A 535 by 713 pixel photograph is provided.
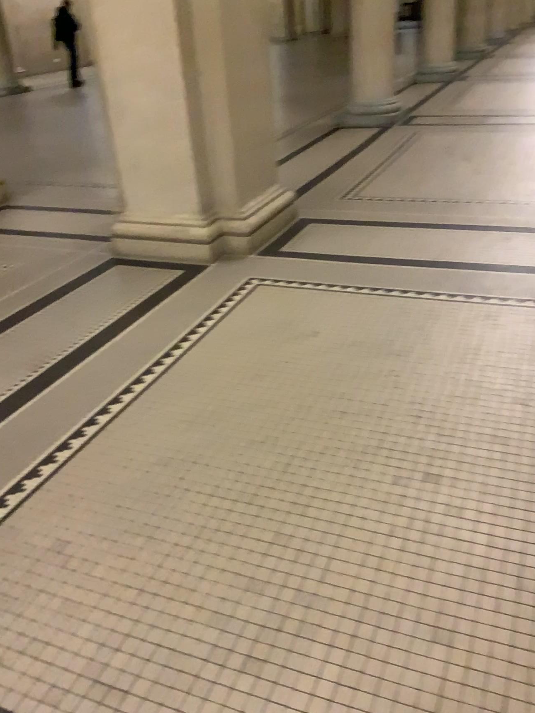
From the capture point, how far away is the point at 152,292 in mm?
3638

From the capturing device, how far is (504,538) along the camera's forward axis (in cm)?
182

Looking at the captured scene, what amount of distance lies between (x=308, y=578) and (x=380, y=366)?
117 cm

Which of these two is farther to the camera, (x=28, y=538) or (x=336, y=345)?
(x=336, y=345)

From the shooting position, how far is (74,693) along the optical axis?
4.91 ft

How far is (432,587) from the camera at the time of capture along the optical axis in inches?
66.1

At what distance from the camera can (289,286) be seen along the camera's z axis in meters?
3.57

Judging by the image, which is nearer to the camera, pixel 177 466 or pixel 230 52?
pixel 177 466

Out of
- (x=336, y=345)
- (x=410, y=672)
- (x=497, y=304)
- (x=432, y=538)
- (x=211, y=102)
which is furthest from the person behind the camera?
(x=211, y=102)

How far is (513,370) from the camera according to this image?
2.61m

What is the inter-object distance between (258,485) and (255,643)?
0.60 meters

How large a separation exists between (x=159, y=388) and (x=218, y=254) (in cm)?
155

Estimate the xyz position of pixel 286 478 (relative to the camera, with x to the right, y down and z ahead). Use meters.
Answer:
(0.06, 0.39, 2.12)

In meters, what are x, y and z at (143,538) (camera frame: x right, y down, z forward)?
(-0.36, 0.53, 1.92)

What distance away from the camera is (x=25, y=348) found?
3142mm

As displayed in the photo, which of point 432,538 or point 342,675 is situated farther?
point 432,538

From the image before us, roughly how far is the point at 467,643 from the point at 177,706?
0.67 meters

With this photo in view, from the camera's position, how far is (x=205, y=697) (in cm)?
146

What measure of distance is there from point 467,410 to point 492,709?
1165mm

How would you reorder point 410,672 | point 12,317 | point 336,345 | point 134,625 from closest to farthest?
point 410,672
point 134,625
point 336,345
point 12,317

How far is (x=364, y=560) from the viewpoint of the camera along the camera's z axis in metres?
1.79

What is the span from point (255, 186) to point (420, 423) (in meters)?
2.30

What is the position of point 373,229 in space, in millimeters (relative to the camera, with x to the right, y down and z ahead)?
(679, -807, 4236)
